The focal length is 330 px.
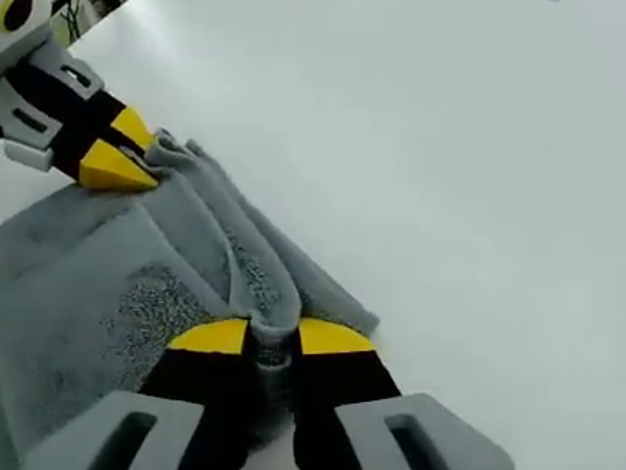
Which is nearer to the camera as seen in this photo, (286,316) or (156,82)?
(286,316)

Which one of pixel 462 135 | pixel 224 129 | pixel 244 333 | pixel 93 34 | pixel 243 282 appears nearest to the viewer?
pixel 244 333

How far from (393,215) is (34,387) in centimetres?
20.7

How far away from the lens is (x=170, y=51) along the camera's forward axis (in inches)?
11.27

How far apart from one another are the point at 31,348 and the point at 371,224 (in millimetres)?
193

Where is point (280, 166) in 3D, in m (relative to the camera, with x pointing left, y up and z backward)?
(0.018, 0.038, -0.180)

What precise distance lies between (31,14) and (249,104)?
6.26 inches

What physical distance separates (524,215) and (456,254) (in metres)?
0.04

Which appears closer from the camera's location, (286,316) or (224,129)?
(286,316)

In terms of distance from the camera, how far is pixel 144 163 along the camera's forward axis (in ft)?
0.56

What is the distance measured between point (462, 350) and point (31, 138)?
0.23m

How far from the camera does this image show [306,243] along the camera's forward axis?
0.16 m

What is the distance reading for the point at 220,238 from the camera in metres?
0.14

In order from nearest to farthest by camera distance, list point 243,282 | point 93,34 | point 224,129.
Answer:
point 243,282
point 224,129
point 93,34

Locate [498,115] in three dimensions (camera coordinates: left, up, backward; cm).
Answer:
(-11.1, 6.3, -16.0)

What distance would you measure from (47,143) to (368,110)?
18.7cm

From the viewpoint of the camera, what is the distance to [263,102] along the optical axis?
0.21 meters

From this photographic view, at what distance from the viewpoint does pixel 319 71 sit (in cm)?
20.9

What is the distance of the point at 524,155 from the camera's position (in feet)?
0.48

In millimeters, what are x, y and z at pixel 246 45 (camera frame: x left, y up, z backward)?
(56, 166, -250)

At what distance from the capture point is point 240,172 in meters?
0.18

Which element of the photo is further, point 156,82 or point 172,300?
point 156,82

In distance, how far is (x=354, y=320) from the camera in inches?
4.93
